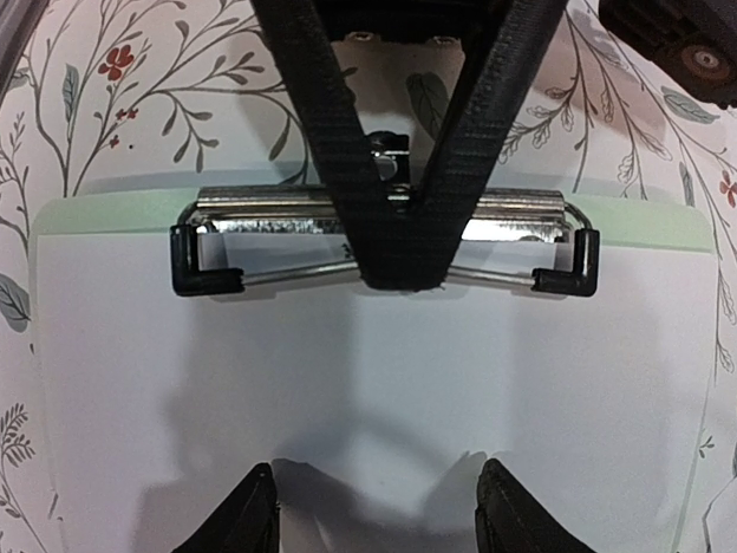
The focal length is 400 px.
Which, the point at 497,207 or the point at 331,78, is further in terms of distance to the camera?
the point at 497,207

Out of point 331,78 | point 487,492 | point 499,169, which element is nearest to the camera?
point 331,78

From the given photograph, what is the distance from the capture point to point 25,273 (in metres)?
0.104

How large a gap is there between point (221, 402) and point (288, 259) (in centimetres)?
4.2

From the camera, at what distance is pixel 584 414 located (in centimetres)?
10.0

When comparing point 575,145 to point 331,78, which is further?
point 575,145

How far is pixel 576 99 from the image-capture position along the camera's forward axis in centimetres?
11.4

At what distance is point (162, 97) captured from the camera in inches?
4.41

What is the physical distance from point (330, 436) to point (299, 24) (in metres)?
0.092

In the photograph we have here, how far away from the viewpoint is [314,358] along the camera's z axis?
101 millimetres

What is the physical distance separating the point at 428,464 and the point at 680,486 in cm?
9.5

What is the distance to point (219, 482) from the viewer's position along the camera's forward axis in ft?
0.313

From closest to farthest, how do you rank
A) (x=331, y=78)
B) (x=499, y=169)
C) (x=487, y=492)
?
(x=331, y=78)
(x=487, y=492)
(x=499, y=169)

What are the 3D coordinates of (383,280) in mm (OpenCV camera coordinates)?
(3, 1, 78)

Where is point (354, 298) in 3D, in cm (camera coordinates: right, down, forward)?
(-0.3, 0.6, 10.3)

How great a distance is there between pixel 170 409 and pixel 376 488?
2.34 inches

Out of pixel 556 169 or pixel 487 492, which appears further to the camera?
pixel 556 169

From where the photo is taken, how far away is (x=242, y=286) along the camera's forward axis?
85 mm

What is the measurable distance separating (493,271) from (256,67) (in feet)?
0.312

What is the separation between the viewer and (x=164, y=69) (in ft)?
0.372

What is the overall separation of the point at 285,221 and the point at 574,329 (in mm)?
83

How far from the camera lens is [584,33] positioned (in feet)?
0.389

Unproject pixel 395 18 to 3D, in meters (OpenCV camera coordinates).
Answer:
(0.006, -0.062, 0.083)
